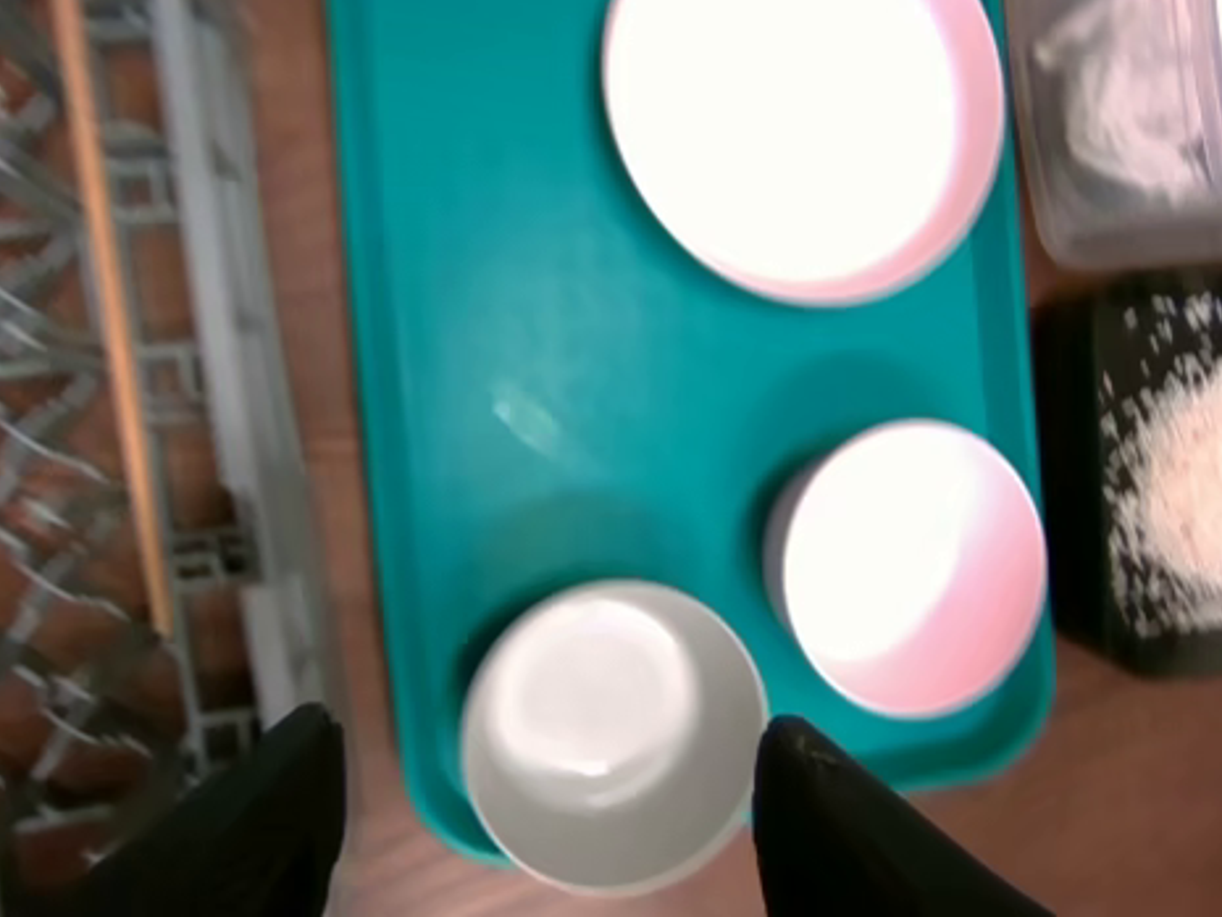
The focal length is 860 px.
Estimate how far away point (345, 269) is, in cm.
35.2
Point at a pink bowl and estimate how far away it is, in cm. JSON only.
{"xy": [905, 526], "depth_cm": 38.6}
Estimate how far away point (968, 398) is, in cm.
40.4
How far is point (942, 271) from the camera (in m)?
0.401
